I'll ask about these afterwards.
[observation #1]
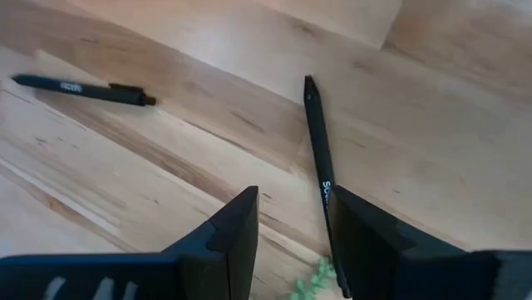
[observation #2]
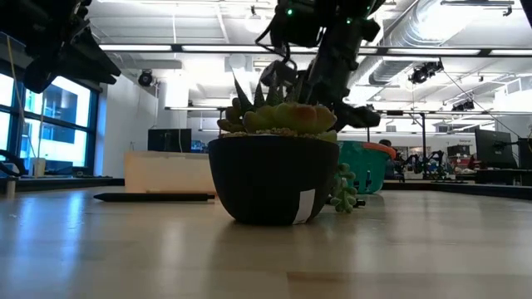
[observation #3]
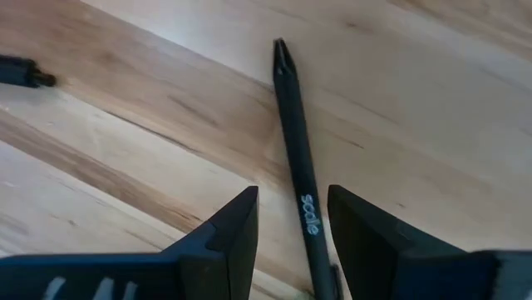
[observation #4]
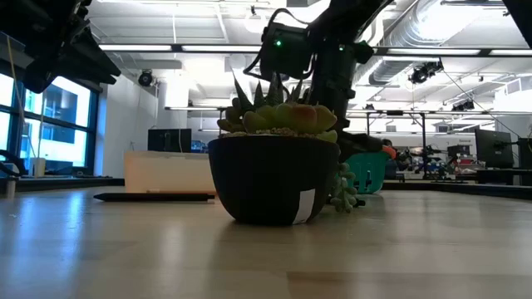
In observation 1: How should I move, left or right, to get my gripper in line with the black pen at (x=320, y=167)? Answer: I'd say right.
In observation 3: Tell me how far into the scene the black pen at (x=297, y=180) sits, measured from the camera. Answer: The black pen at (x=297, y=180) sits about 11.2 centimetres away.
